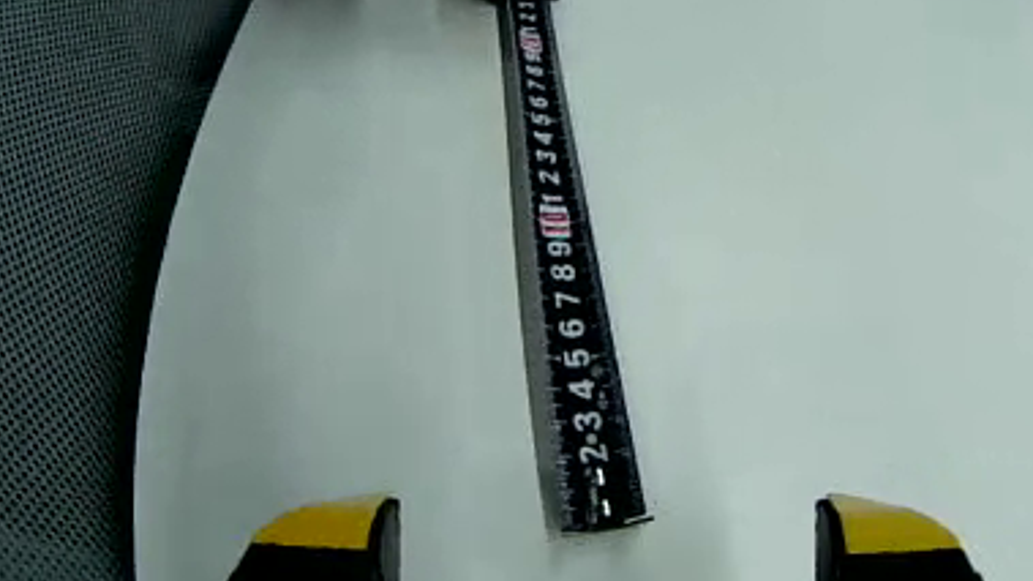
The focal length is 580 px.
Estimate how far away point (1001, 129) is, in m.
0.263
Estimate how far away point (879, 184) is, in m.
0.233
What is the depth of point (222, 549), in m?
0.139
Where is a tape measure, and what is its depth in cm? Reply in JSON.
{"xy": [587, 456], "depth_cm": 15.4}
